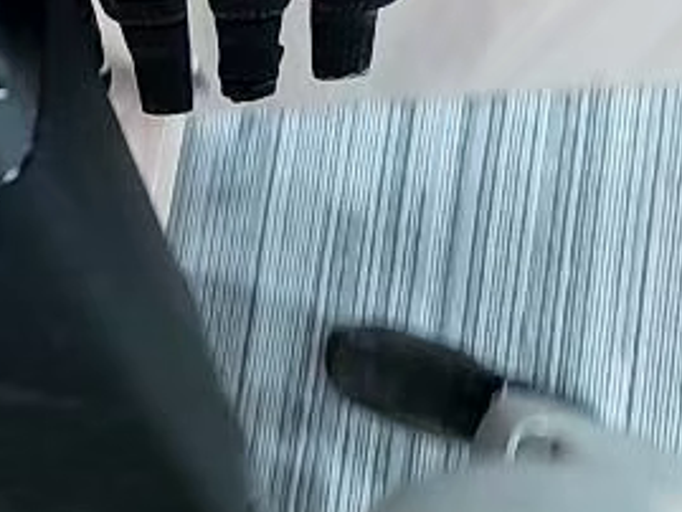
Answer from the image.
Operator: What depth would a depth sensor at the camera report for the point at x=280, y=226? In inches, please.
Robot: 23.9 inches
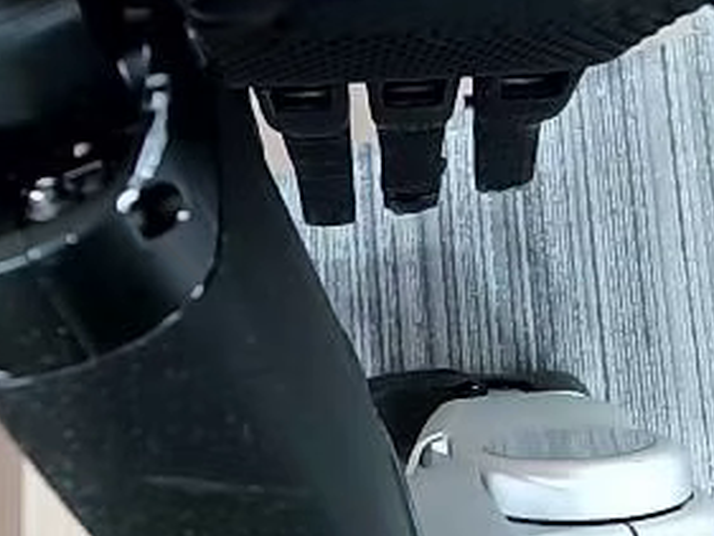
Operator: What depth would a depth sensor at the camera report for the point at x=128, y=133? In inches, please.
Robot: 2.4 inches
